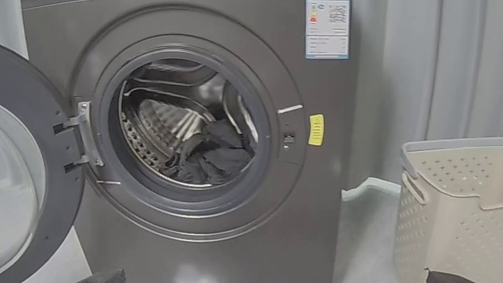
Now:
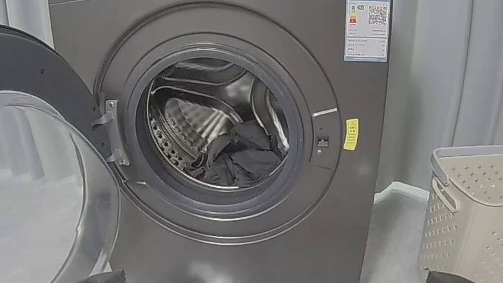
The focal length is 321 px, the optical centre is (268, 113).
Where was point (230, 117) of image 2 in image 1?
[203, 116]
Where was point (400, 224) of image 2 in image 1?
[375, 219]
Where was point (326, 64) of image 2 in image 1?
[289, 62]
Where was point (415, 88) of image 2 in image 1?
[387, 84]
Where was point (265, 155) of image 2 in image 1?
[237, 153]
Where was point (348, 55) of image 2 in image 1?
[310, 53]
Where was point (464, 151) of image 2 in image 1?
[435, 145]
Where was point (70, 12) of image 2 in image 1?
[42, 17]
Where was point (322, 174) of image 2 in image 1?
[290, 169]
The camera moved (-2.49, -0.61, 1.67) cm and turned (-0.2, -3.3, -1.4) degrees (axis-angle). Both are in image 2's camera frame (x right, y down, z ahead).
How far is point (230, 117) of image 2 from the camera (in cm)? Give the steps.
Match in image 1: (203, 116)
Lens distortion: small
Corrected for the turn = (203, 116) rotated by (0.2, 3.3, 1.4) degrees = (222, 114)
Shift in x = 222 - 230 = -8 px, too small to triangulate
Depth ≈ 83.0 cm
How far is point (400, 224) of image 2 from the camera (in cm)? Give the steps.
Match in image 1: (375, 219)
Lens distortion: too large to triangulate
Depth ≈ 99.7 cm
